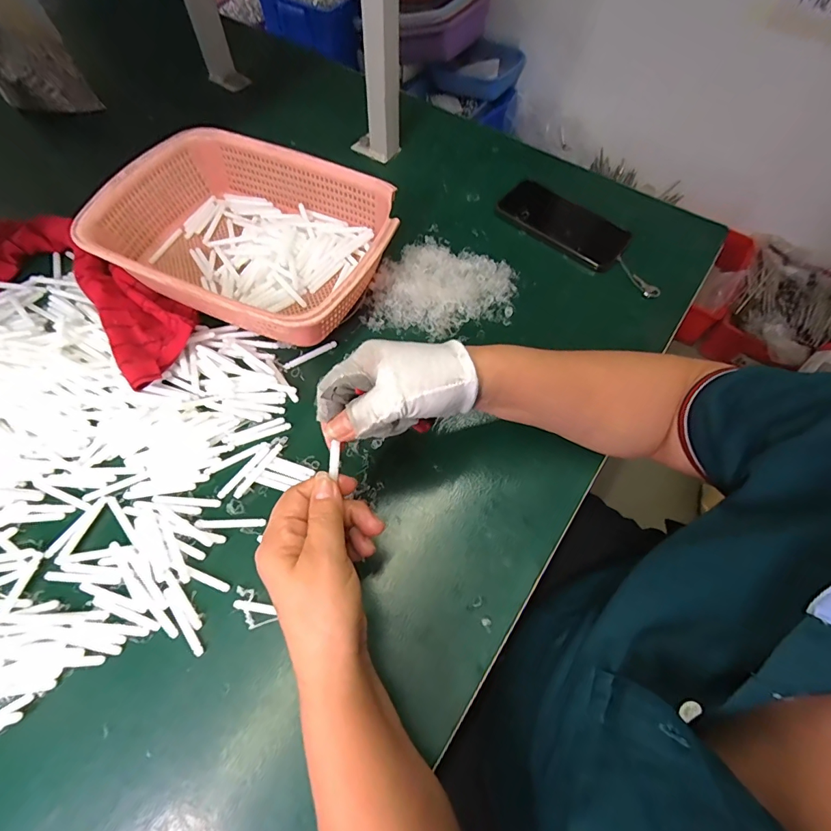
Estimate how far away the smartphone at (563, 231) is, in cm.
53.5
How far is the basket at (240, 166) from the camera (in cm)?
46.2
